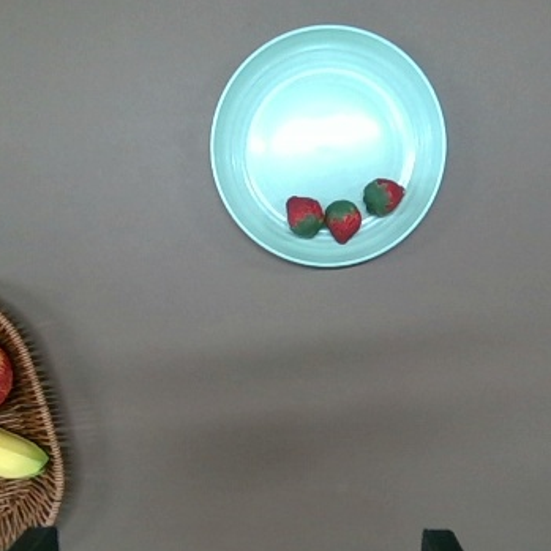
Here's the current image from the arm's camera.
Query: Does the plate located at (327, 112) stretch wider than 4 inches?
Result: Yes
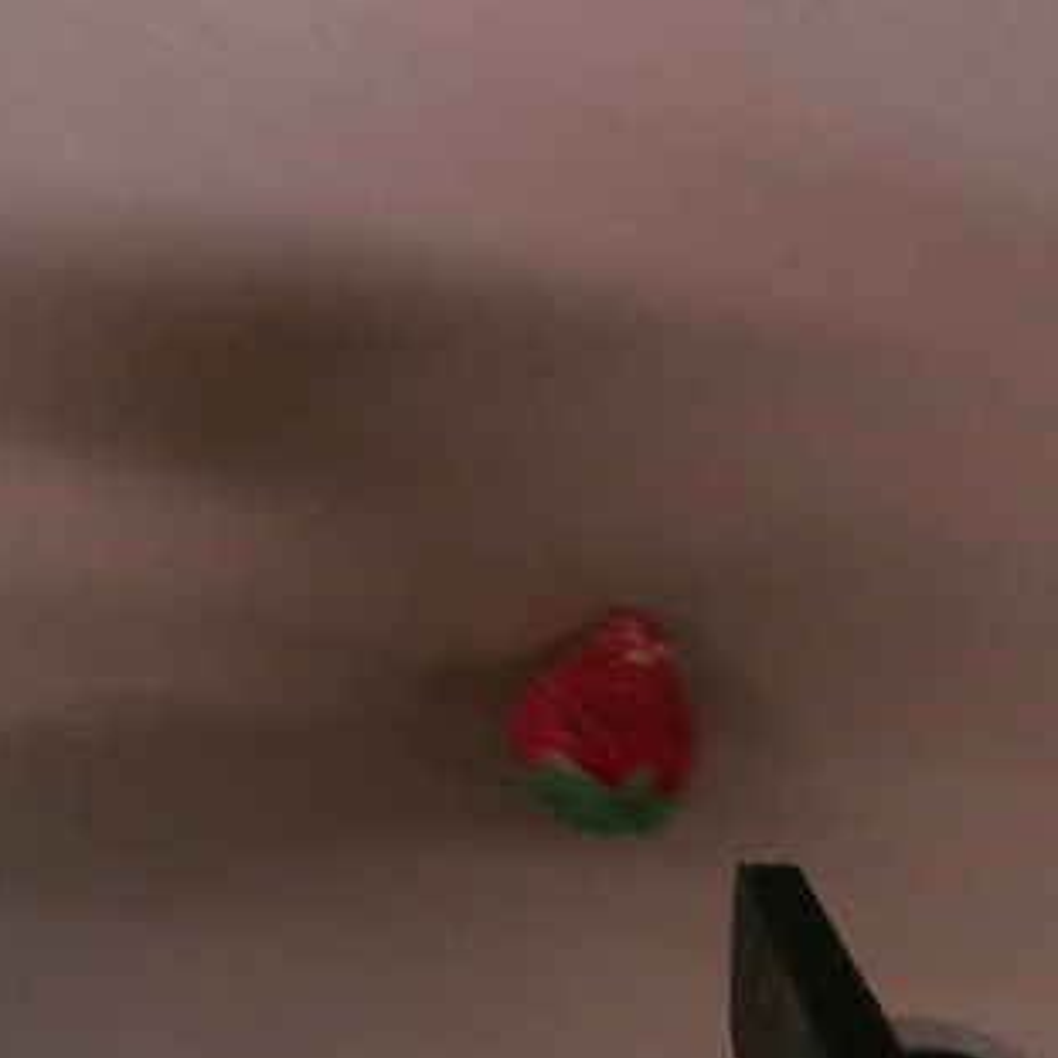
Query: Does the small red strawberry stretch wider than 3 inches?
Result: No
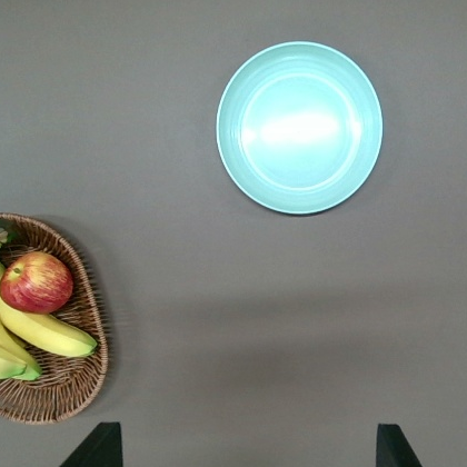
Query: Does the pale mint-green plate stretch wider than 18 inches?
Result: No
